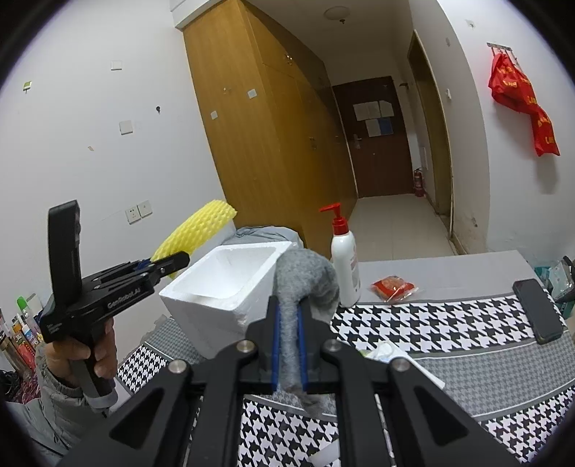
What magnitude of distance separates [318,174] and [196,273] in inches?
70.47

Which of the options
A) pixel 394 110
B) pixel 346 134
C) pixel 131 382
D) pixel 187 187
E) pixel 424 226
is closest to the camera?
pixel 131 382

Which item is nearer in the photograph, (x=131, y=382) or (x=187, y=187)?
(x=131, y=382)

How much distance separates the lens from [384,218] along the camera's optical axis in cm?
264.0

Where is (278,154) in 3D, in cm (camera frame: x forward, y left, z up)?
(141.4, 5.9, 52.3)

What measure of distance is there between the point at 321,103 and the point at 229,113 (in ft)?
4.811

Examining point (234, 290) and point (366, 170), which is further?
point (366, 170)

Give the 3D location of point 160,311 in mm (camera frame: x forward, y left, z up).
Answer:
(1132, 769, -461)

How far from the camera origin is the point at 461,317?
0.277 meters

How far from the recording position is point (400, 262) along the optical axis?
0.488m

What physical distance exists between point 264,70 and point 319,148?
1041 millimetres

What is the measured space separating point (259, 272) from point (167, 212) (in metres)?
1.201

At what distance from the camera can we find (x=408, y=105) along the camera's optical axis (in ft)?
8.947

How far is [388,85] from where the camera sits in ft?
8.912

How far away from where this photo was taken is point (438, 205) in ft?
7.501

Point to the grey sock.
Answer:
[305,278]

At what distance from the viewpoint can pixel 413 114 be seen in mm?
2652

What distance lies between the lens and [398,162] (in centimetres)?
321.6

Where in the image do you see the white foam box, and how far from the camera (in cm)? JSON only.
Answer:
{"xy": [229, 285], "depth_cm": 44.3}
